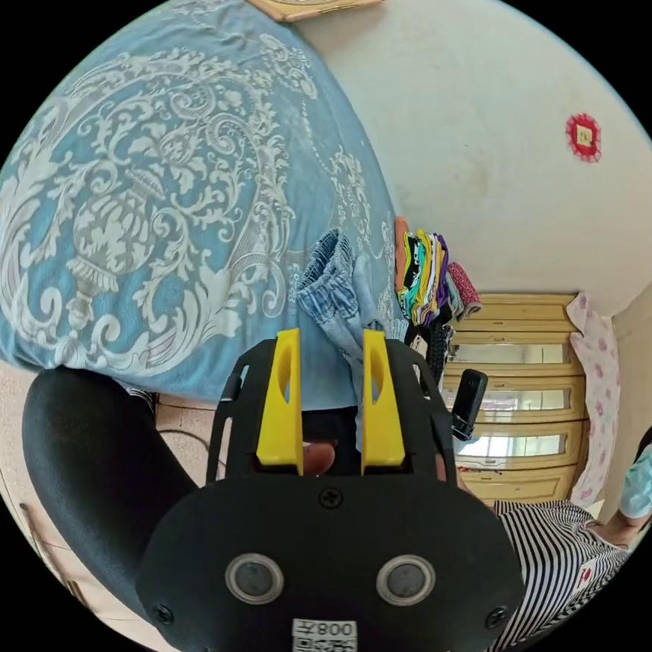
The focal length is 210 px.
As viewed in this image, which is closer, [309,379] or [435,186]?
[309,379]

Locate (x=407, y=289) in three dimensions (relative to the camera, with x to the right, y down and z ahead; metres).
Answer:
(0.352, -0.162, 0.865)

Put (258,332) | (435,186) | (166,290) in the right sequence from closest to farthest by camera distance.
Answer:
(166,290) → (258,332) → (435,186)

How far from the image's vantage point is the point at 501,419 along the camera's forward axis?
1.354m

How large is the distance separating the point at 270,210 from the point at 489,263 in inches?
63.50

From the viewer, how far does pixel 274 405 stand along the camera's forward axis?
0.253ft

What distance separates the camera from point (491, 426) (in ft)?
4.643

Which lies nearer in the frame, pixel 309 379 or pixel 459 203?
pixel 309 379

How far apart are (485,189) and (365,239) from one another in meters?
0.829

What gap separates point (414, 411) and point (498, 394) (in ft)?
6.473

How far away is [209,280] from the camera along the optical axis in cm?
17.3

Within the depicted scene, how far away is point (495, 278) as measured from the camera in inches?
52.60

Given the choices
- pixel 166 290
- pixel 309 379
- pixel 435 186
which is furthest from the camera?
pixel 435 186

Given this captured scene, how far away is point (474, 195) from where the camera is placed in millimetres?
790

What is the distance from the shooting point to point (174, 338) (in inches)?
5.50

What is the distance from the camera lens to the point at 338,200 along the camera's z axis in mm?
423

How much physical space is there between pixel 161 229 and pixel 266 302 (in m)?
0.136

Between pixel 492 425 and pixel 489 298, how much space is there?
45.59 inches

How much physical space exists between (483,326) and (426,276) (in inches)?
42.56

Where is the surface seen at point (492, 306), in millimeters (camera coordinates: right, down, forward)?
(1423, -191, 1467)

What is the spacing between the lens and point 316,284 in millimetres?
295

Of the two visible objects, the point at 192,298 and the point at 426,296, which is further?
the point at 426,296

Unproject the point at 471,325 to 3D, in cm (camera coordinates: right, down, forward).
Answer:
(121.3, -2.4, 151.1)
